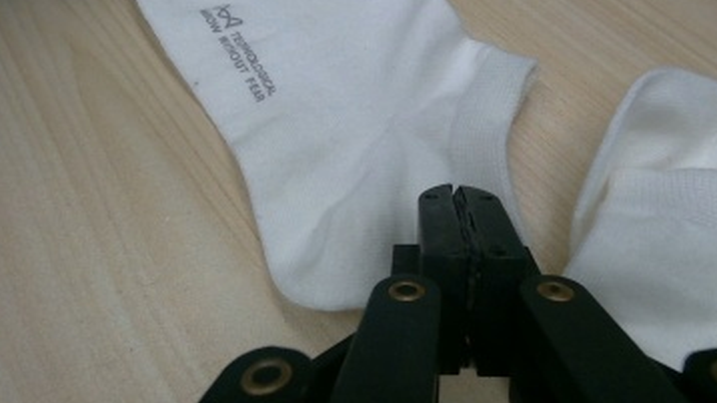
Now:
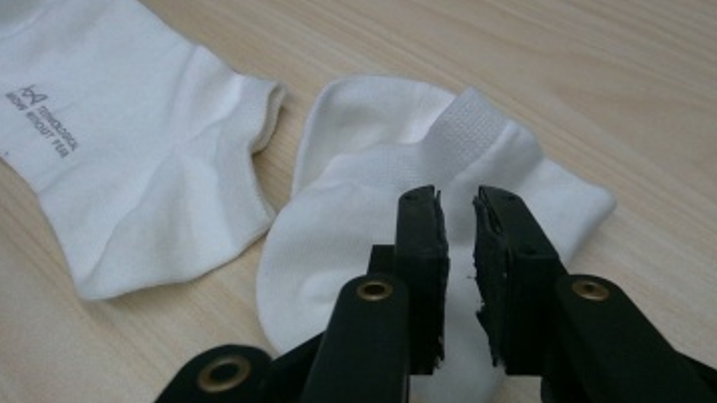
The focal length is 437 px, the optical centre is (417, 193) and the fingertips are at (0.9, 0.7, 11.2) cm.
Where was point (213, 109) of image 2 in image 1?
[440, 78]
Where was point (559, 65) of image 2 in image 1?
out of view
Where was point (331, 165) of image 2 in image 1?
[624, 180]
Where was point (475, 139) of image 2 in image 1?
out of view
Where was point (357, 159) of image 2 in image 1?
[671, 182]
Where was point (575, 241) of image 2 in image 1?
out of view
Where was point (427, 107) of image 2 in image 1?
out of view
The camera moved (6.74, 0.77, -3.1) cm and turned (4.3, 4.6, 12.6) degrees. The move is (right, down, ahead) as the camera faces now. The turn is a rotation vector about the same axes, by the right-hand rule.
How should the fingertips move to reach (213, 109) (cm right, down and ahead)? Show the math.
In image 1: (440, 78)
Lens distortion: small
With the camera's turn undone = (440, 78) rotated by (-4.3, -4.6, -12.6) degrees = (383, 114)
Shift in x = 383 − 213 = 170 px
Pixels from centre = 383 − 417 = -34 px
Depth = (focal length × move right − pixels from centre × move ahead) ÷ shift = (437 × 6.74 − (-34) × (-3.1)) ÷ 170 = (2945.38 − 105.4) ÷ 170 = 2839.98 ÷ 170 = 16.7 cm
Right of the camera = (x − centre x) × depth ÷ focal length = (213 − 417) × 16.7 ÷ 437 = -7.8 cm
Down from the camera = (y − centre y) × depth ÷ focal length = (109 − 193) × 16.7 ÷ 437 = -3.2 cm
Offset = (right, down, depth) − fingertips = (-7.8, -3.2, 16.7) − (0.9, 0.7, 11.2) = (-8.7, -3.9, 5.5) cm
Would closing now pinch that exact spot? no
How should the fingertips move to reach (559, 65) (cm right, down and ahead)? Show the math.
In image 1: out of view, so can't triangulate
Depth ≈ 18.1 cm
Right of the camera = (x − centre x) × depth ÷ focal length = (559 − 417) × 18.1 ÷ 437 = 5.9 cm
Down from the camera = (y − centre y) × depth ÷ focal length = (65 − 193) × 18.1 ÷ 437 = -5.3 cm
Offset = (right, down, depth) − fingertips = (5.9, -5.3, 18.1) − (0.9, 0.7, 11.2) = (5.0, -6.0, 6.9) cm
Would closing now pinch that exact spot? no
